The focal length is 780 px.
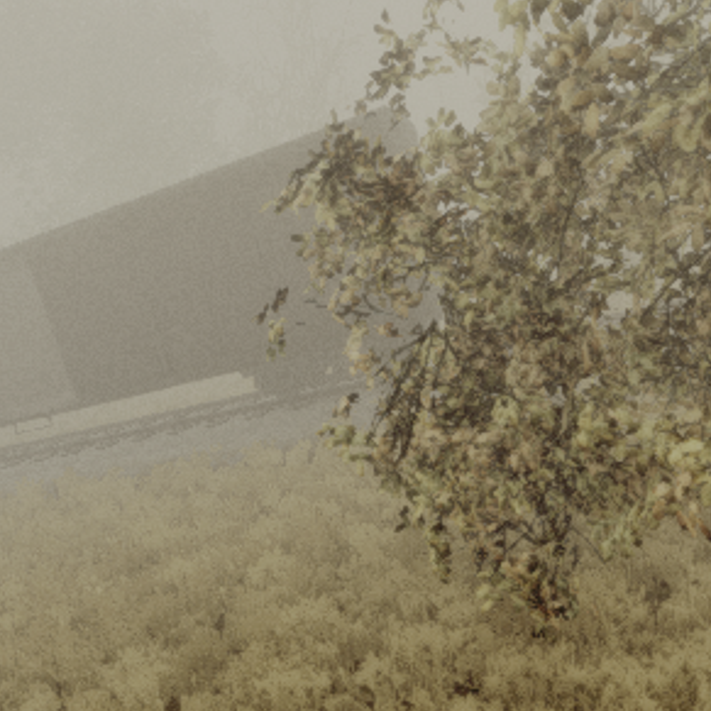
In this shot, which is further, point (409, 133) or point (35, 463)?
point (35, 463)

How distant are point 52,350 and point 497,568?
18069 mm

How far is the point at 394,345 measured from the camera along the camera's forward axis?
1546 centimetres

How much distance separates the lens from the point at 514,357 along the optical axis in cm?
610

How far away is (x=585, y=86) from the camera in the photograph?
19.3 feet

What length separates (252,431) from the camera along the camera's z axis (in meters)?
16.1

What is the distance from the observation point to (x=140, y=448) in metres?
17.2

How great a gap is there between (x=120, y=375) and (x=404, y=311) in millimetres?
10992

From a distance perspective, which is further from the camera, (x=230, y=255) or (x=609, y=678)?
(x=230, y=255)

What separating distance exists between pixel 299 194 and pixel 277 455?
811cm

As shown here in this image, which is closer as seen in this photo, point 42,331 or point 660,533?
point 660,533

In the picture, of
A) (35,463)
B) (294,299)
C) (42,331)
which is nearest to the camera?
(294,299)

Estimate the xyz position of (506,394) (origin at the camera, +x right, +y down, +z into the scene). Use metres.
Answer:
(1.13, 0.34, 6.16)

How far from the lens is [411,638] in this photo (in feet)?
19.7

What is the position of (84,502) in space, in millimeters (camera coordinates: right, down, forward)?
(-5309, 2861, 14520)

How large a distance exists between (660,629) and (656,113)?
12.3 ft

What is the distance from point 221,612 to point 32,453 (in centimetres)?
1280

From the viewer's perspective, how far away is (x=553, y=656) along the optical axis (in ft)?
17.6

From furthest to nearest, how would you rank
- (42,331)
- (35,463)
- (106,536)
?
1. (42,331)
2. (35,463)
3. (106,536)

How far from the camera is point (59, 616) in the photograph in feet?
28.9

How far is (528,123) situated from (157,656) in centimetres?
575
